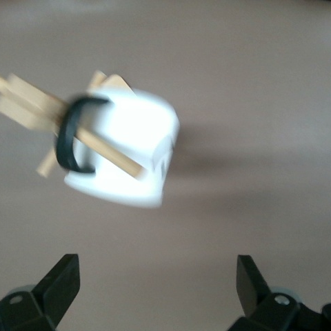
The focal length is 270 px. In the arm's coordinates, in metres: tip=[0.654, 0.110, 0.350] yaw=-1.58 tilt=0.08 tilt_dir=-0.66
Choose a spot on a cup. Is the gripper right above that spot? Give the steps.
Cup: at (129, 148)
Going straight down, the gripper lands at: (161, 196)
Offset right in the picture ≈ -0.023 m
Offset up in the picture ≈ 0.078 m
Picture right, in the arm's axes = (cos(yaw), sin(yaw)) = (cos(-1.58), sin(-1.58)) = (-0.009, -1.000)
Picture up, in the arm's axes = (-sin(yaw), cos(yaw)) = (1.000, -0.009)
Move = offset right * picture right + offset up * picture up = -0.023 * (-0.009, -1.000) + 0.078 * (1.000, -0.009) = (0.078, 0.022) m
Target = tip + move = (0.654, 0.110) + (0.078, 0.022) = (0.732, 0.132) m
Distance to move = sqrt(0.078^2 + 0.022^2) = 0.081 m
Lined up (within 0.02 m)? 0.081 >= 0.02, so no
